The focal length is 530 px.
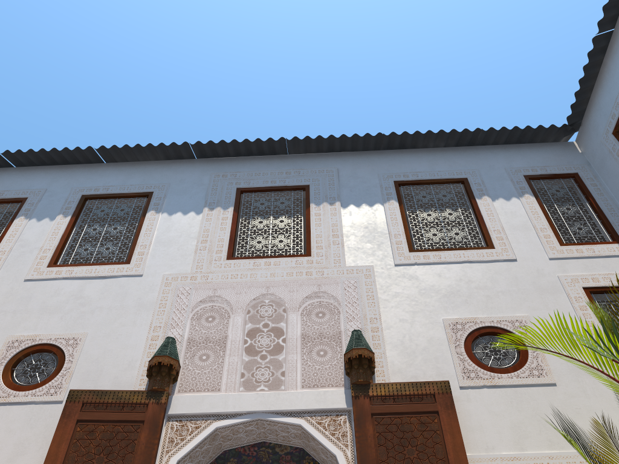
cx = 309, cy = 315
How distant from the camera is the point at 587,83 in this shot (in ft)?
15.0

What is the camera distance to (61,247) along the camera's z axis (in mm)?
4239

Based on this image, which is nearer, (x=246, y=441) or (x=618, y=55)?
(x=246, y=441)

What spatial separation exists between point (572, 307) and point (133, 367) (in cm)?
290

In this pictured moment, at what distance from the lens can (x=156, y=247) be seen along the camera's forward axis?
4175mm

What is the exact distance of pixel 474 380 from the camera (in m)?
3.17

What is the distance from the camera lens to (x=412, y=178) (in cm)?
467

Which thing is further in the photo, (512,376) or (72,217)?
(72,217)

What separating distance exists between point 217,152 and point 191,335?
2320mm

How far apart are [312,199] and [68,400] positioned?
2.51 meters

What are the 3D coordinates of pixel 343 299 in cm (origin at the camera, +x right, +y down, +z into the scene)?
(24, -11, 368)

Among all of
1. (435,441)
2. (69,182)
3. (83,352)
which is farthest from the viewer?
(69,182)

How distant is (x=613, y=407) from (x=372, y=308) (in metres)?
1.54

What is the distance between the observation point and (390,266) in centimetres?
390

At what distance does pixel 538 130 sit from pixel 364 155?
1.63 meters

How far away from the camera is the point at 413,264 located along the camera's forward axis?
3904 millimetres

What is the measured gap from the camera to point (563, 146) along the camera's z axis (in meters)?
4.93

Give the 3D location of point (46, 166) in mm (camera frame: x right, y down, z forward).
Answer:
(-2526, -1435, 5092)

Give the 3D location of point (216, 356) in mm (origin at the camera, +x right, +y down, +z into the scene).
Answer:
(-597, 259, 3383)

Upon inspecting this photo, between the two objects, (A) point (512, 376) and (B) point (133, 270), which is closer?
(A) point (512, 376)

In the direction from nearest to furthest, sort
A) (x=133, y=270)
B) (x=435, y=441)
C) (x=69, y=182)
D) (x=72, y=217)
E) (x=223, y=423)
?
(x=435, y=441) < (x=223, y=423) < (x=133, y=270) < (x=72, y=217) < (x=69, y=182)

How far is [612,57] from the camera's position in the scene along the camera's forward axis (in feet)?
14.1

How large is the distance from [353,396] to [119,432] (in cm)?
133
